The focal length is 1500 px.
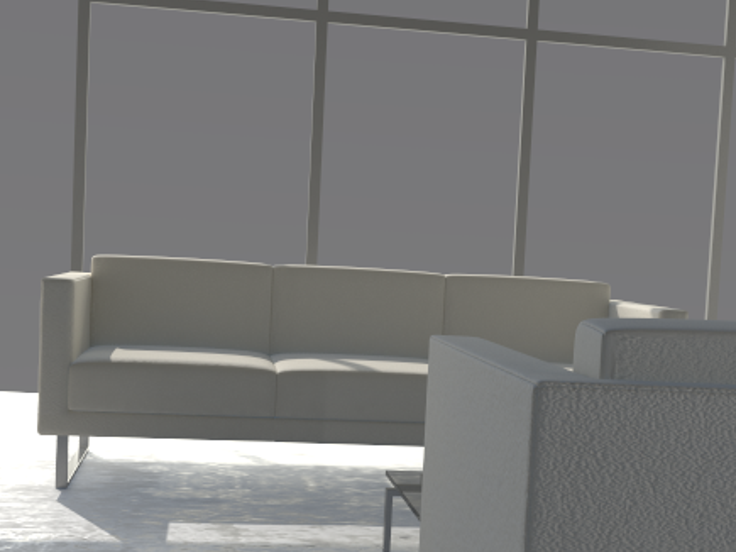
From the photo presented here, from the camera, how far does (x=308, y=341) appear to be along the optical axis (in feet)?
16.2

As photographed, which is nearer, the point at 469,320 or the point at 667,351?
the point at 667,351

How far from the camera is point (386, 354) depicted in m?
4.98

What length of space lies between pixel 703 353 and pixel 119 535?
2292 mm

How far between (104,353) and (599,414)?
10.00ft

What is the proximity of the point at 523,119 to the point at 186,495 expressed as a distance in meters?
3.26

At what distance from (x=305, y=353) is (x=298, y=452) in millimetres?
477

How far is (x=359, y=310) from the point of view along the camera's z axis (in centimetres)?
496

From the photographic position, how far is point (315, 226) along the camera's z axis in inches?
271

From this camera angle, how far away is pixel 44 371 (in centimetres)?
429

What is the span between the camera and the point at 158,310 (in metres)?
4.90

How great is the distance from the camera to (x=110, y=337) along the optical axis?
4.89 meters

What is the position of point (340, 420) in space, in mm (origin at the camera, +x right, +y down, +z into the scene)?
(-78, 422, 4377)

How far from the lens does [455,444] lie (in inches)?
80.8

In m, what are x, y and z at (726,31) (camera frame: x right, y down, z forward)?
(1.69, -1.15, 7.07)

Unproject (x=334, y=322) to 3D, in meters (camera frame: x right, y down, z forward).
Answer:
(-0.11, 0.15, 4.95)

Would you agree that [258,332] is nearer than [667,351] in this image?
No

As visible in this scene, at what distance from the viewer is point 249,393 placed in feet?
14.2

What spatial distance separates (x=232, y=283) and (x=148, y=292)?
27 centimetres

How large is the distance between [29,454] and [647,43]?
359 cm
